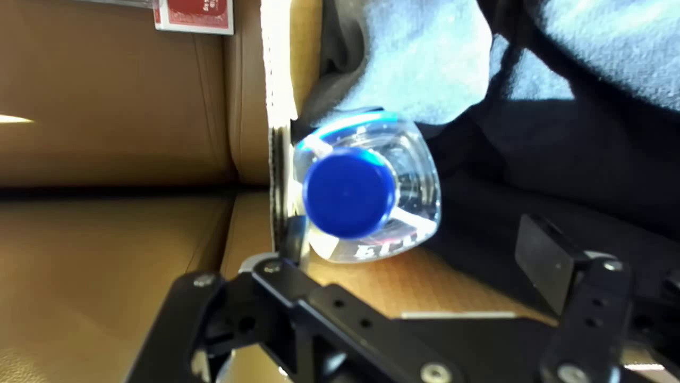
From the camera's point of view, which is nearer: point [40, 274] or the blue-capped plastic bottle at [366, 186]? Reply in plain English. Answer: Of point [40, 274] and the blue-capped plastic bottle at [366, 186], the shallower in depth is the blue-capped plastic bottle at [366, 186].
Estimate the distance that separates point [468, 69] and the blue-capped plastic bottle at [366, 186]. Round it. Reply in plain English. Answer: Going straight from point [468, 69] to the blue-capped plastic bottle at [366, 186] covers 8 cm.
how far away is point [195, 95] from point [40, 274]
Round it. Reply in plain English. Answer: The distance separating point [40, 274] and point [195, 95] is roughly 20 cm.
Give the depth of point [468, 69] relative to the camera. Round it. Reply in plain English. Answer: The photo places point [468, 69] at a depth of 18 cm.
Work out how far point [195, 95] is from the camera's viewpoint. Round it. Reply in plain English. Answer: Point [195, 95] has a depth from the camera of 39 cm.
